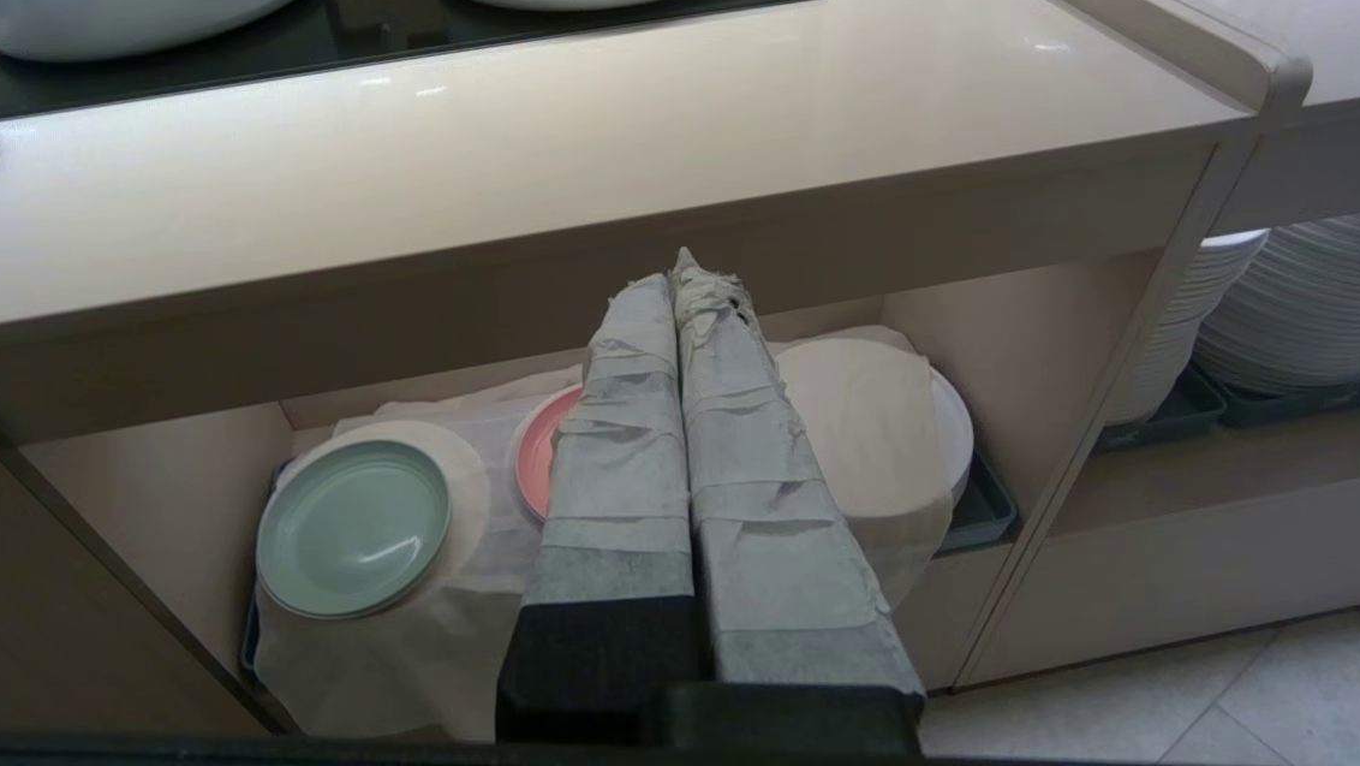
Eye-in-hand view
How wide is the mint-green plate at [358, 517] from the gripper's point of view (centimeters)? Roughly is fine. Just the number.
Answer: 19
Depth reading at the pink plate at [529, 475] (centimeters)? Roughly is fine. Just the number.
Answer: 77
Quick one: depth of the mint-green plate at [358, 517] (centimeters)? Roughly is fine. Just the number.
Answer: 76
